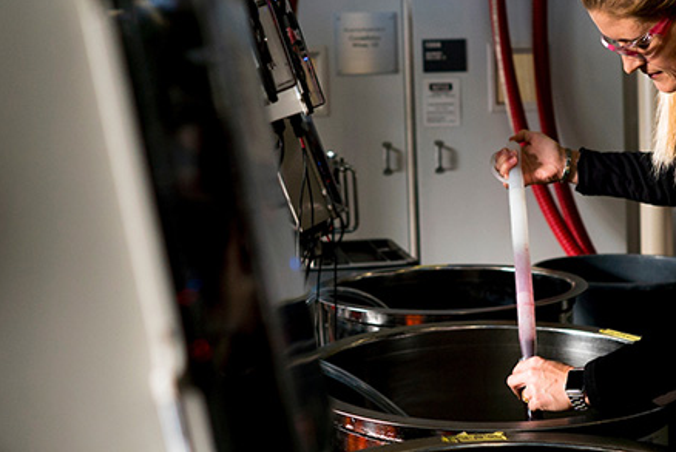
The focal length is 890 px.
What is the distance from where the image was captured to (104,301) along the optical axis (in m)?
0.29

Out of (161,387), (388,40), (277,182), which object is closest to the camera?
(161,387)

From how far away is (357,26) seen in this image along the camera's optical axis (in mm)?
4008

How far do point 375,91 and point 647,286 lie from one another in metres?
2.36

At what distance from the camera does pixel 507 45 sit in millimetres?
3833

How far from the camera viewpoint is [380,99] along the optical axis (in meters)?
4.05

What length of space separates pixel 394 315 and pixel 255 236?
1.22m

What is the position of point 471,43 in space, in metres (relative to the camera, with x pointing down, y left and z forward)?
(-0.84, -0.61, 4.03)

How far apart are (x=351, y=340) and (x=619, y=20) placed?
619 millimetres

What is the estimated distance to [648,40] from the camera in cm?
127

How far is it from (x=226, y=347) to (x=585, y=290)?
64.3 inches

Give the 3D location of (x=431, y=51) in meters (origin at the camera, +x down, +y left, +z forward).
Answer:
(-0.80, -0.43, 4.03)

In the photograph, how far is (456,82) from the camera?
13.3 feet

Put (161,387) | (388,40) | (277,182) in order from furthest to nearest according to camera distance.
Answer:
(388,40) → (277,182) → (161,387)

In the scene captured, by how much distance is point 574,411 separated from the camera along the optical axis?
1.10m

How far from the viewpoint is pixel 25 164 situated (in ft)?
0.95

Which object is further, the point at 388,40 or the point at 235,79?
the point at 388,40

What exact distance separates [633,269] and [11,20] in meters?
2.27

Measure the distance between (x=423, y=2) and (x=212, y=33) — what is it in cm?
387

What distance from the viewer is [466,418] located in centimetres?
143

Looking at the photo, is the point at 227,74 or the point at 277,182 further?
the point at 277,182

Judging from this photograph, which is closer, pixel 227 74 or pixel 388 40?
pixel 227 74

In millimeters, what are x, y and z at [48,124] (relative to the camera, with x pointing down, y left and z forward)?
(-32, 89, 283)
